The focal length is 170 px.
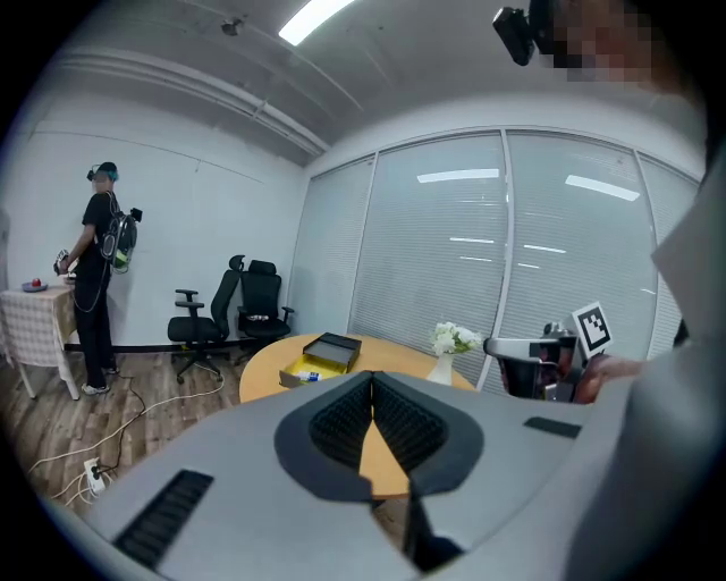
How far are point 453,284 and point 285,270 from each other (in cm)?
201.9

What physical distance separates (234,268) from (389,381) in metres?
1.917

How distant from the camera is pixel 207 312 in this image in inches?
59.85

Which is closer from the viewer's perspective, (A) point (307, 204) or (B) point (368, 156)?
(B) point (368, 156)

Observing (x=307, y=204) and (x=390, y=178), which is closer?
(x=390, y=178)

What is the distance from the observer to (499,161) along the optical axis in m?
0.806

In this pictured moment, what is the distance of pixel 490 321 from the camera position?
2.810ft

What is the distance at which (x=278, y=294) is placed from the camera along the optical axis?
2.189 metres

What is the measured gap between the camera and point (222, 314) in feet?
4.272

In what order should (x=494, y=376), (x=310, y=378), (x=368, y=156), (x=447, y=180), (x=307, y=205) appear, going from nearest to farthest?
(x=310, y=378)
(x=494, y=376)
(x=447, y=180)
(x=368, y=156)
(x=307, y=205)

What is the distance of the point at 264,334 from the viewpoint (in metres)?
1.592

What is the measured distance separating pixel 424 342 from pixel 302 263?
1589 mm

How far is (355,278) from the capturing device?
4.780 ft

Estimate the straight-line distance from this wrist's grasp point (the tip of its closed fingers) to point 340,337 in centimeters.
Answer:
78.4

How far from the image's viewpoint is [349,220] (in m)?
1.552

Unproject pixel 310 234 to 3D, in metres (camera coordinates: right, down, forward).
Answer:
(-0.644, -0.653, 1.914)

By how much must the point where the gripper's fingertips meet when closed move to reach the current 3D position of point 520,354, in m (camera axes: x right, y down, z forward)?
(0.193, 0.031, 0.060)

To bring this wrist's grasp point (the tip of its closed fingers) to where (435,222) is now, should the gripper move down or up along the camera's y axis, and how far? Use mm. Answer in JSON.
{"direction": "up", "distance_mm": 513}

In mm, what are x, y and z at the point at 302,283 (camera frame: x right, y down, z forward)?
(-738, -77, 1947)

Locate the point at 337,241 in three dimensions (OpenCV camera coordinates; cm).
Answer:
(-26.9, -47.6, 163.1)

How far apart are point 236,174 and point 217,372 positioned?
2155 mm

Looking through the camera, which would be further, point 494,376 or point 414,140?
point 414,140

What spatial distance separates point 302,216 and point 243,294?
121.7 cm

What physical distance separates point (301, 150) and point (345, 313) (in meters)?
2.472

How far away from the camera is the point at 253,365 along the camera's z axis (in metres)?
0.556

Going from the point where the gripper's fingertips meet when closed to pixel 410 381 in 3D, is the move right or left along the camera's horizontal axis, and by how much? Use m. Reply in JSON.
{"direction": "right", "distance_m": 0.019}

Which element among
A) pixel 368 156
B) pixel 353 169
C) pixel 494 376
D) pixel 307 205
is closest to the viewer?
pixel 494 376
